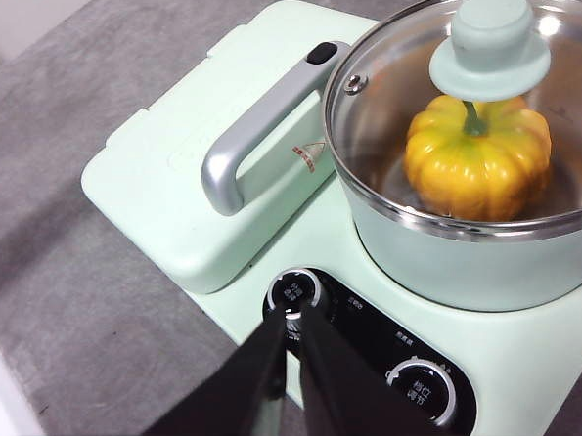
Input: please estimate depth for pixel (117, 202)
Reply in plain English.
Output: Relative to the camera, pixel (117, 202) sits at a depth of 32.3 centimetres.
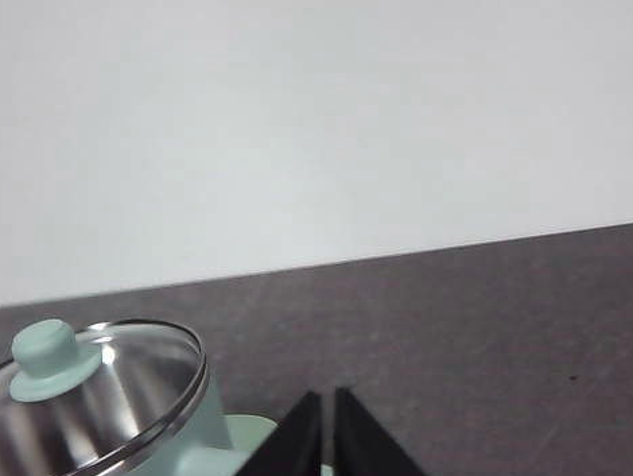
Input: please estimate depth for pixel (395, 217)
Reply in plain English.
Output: Relative to the camera, pixel (395, 217) sits at a depth of 77.4 centimetres.
